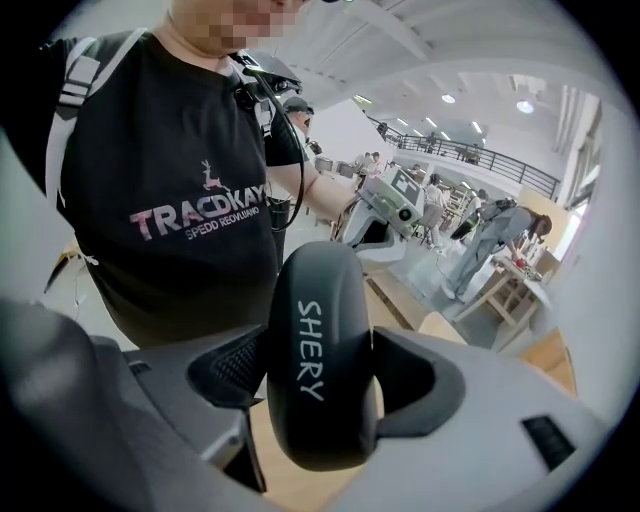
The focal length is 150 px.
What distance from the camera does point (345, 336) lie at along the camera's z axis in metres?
0.09

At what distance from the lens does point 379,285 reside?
155.2 centimetres

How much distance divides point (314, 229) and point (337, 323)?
276.3cm

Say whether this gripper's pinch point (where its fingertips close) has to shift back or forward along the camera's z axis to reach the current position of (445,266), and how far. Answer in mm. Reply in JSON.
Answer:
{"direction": "forward", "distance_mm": 1950}

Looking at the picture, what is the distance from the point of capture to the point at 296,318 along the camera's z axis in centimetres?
9.4

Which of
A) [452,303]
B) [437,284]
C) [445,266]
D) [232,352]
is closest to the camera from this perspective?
[232,352]

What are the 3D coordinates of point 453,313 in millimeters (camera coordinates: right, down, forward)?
(1463, 667, 1261)

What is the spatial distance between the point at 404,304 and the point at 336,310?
1598 mm

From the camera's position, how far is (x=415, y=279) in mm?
1694

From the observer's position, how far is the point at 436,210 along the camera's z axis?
2.06 meters

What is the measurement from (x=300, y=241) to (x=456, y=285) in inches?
88.46

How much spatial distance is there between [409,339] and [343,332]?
0.04m

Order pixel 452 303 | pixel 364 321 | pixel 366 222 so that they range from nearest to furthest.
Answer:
pixel 364 321
pixel 366 222
pixel 452 303

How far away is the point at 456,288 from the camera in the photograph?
1403mm

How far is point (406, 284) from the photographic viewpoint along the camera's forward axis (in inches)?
63.14

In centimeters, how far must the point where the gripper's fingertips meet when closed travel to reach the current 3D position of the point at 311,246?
6.1

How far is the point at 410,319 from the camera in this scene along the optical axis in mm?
1219

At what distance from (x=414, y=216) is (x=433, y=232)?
9.981 feet

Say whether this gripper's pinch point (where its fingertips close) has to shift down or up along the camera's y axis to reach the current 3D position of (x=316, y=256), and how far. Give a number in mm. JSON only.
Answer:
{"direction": "up", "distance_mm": 50}

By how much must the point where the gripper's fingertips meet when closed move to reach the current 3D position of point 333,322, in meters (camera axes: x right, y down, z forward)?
(0.016, -0.007, -0.013)

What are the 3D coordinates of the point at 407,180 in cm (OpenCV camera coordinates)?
(14.6, -12.0, 21.6)

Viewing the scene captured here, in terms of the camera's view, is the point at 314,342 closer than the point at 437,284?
Yes

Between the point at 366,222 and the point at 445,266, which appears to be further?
the point at 445,266

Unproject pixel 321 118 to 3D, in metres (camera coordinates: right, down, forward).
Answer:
(0.048, -3.864, 3.487)

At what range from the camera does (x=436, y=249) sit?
2.52 metres

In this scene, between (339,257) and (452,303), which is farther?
(452,303)

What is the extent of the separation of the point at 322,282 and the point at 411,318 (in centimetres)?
153.4
